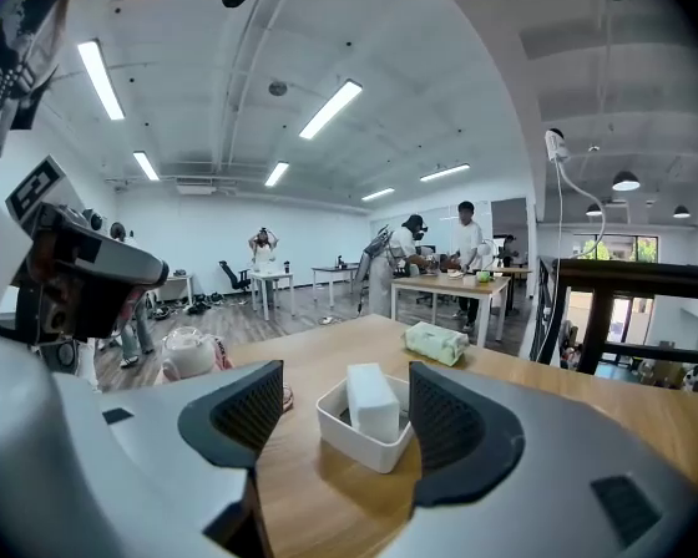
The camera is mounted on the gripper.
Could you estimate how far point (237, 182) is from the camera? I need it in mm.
about 4262 mm
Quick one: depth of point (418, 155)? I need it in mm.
about 4260 mm
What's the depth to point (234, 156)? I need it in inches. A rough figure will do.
about 143 in
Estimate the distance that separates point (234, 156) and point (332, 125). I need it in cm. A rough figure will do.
about 247 cm
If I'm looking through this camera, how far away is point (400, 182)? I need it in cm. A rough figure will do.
about 570 cm
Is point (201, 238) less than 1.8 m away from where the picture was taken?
no
